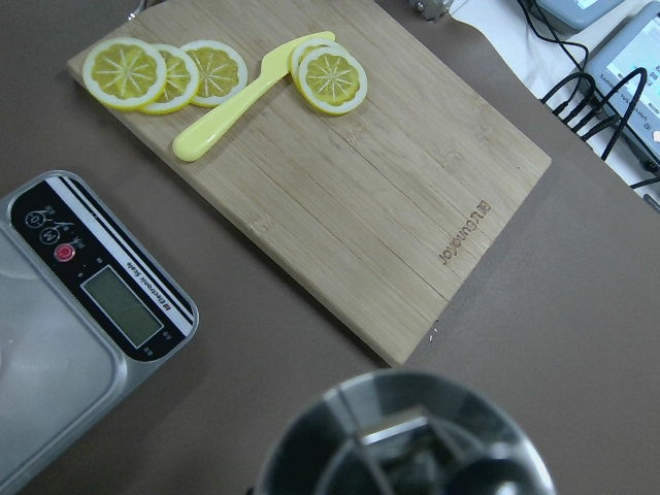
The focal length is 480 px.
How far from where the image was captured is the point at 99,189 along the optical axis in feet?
1.118

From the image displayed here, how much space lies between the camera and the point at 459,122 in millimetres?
414

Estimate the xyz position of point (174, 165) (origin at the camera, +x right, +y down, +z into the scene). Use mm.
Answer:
(-113, -58, 345)

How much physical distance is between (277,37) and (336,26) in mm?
55

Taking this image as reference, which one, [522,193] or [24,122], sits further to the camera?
[522,193]

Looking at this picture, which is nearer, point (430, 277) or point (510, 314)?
point (430, 277)

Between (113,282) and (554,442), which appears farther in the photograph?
(554,442)

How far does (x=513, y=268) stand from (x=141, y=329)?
0.294 m

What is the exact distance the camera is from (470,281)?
390 mm

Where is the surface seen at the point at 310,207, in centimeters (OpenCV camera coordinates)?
(-1.5, -2.9, 35.8)

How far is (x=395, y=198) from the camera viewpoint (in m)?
0.377

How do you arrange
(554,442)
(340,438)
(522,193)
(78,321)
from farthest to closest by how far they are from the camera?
(522,193), (554,442), (78,321), (340,438)

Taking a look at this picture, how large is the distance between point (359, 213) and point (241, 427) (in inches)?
6.84

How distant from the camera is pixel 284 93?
1.247 feet

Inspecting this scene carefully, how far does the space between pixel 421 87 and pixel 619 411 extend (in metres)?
0.317

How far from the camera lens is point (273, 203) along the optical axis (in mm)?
352

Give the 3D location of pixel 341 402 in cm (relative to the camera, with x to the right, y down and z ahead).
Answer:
(0.6, 8.4, 25.5)

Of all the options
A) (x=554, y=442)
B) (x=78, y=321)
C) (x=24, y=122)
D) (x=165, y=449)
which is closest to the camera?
(x=78, y=321)

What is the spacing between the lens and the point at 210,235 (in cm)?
35.1

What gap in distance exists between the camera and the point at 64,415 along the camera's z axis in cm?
26.5

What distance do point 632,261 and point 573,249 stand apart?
6.2cm

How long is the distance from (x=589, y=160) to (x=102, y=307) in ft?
1.436

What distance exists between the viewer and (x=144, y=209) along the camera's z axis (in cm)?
34.4
